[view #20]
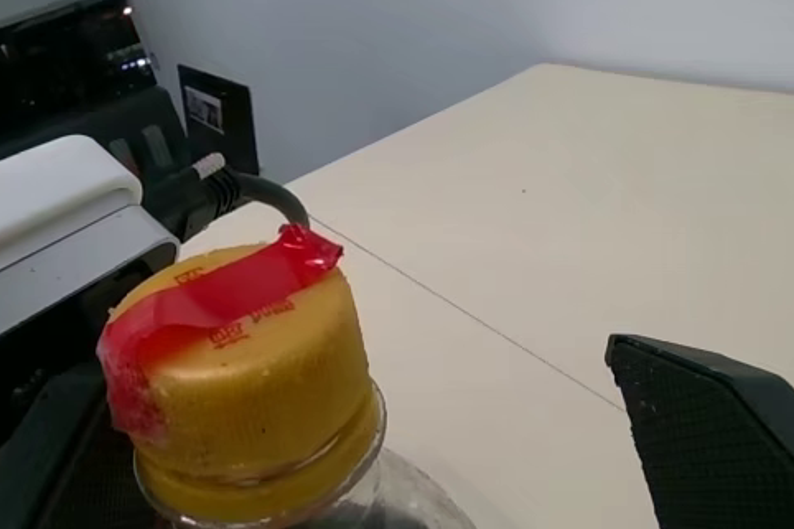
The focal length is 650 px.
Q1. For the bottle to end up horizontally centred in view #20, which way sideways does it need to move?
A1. right

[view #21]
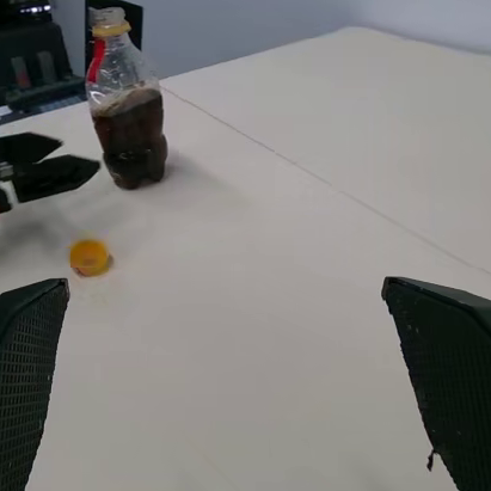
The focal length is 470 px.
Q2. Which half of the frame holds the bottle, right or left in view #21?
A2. left

